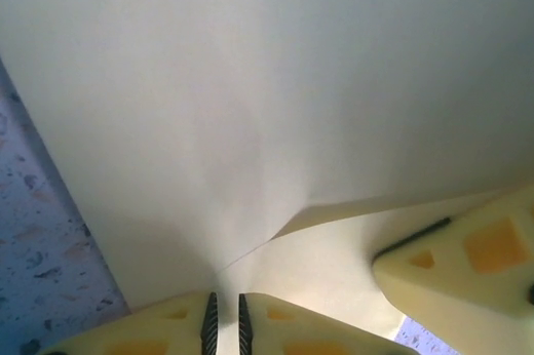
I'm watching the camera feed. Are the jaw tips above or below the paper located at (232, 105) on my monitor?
below
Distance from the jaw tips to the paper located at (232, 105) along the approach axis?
10 millimeters
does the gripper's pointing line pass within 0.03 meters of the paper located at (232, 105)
no
